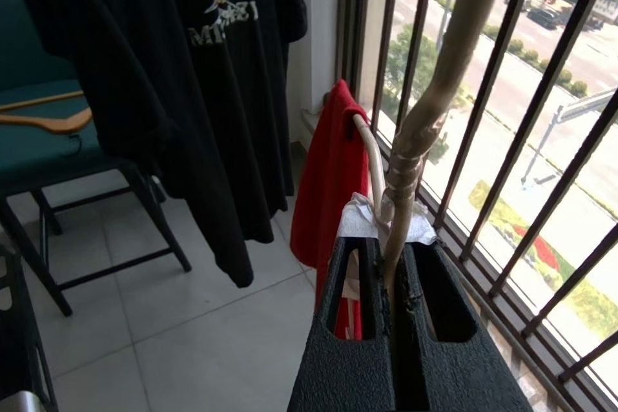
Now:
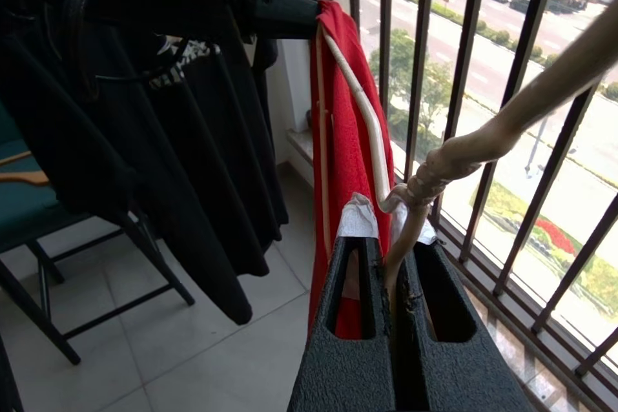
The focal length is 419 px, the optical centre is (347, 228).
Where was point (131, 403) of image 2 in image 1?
[118, 361]
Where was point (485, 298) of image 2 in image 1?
[480, 298]
